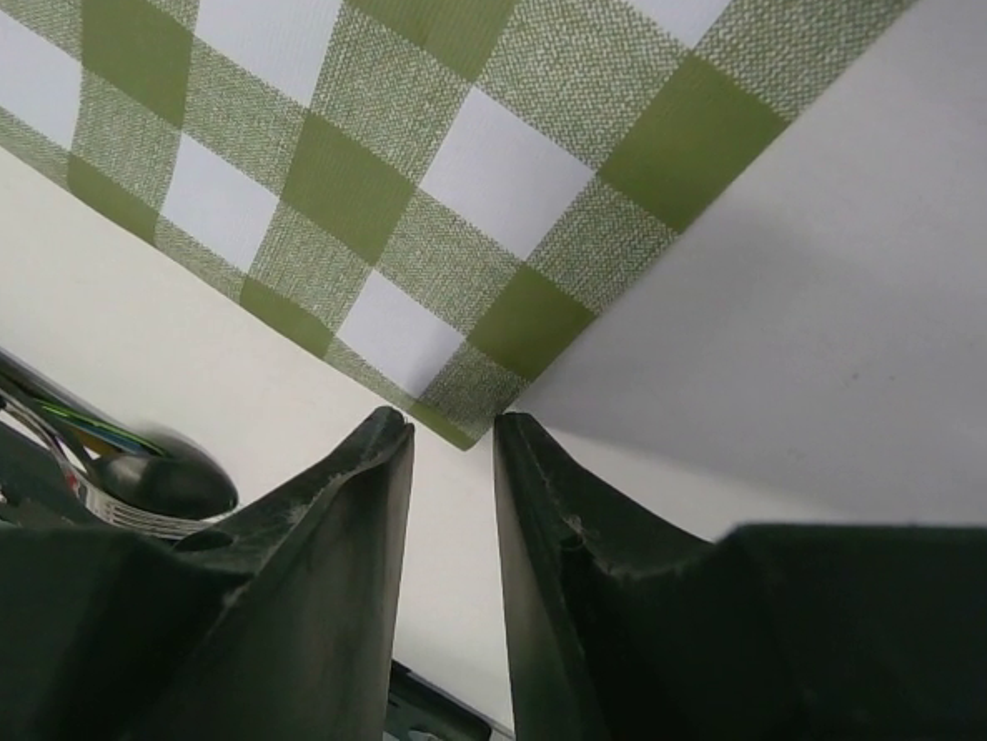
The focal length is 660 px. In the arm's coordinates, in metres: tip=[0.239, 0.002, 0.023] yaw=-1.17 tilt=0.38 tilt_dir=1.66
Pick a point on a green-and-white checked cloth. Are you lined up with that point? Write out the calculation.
Green-and-white checked cloth: at (423, 150)
Where the gripper would land: (465, 389)
Gap right in the image ≈ -0.009 m
Gap up in the image ≈ 0.059 m
Image right, in the arm's axes = (cos(yaw), sin(yaw)) = (cos(-1.17), sin(-1.17)) = (0.390, -0.921)
Image up, in the arm's axes = (-sin(yaw), cos(yaw)) = (0.921, 0.390)
Move = gap right × image right + gap up × image up = -0.009 × (0.390, -0.921) + 0.059 × (0.921, 0.390) = (0.051, 0.031) m
Target = tip + move = (0.239, 0.002) + (0.051, 0.031) = (0.290, 0.033) m
Length of the move = √(0.051² + 0.031²) = 0.060 m
Lined up (within 0.02 m)? 0.060 ≥ 0.02, so no
